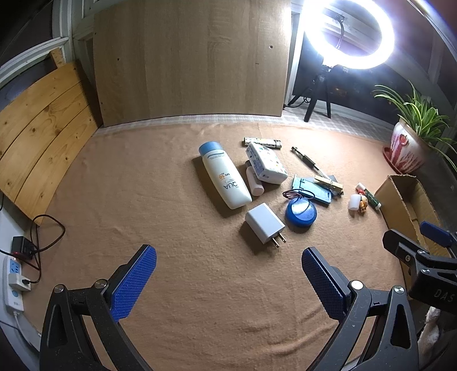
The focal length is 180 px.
Before I do anything, I need to know how wide the white bottle located at <227, 181> is.
[A] 29 mm
[B] 46 mm
B
Compute the depth of the blue disc in camera coordinates.
[A] 249 mm
[B] 170 mm
A
How far from the white bottle located at <227, 181> is the blue disc located at <300, 213>?
[A] 62 mm
[B] 122 mm
B
What depth would a depth sensor at the camera report for the white bottle located at <227, 181>?
[A] 565 mm
[B] 127 mm
[C] 268 mm
[D] 61 mm
C
